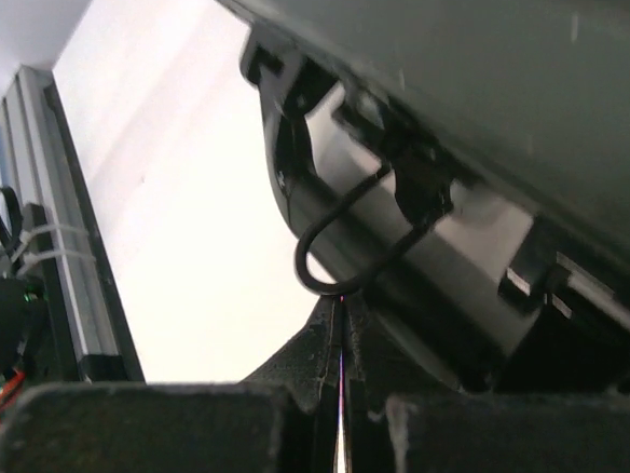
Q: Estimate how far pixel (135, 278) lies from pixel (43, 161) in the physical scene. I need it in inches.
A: Best guess: 7.9in.
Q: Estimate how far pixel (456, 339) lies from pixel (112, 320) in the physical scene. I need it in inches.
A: Best guess: 9.7in.
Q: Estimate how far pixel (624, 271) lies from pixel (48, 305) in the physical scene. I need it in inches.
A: Best guess: 12.9in.
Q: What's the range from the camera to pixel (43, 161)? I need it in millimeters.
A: It's 399mm away.
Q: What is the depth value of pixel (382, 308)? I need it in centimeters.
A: I'd estimate 13.6cm.
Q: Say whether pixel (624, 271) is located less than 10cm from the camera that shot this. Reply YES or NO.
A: YES.
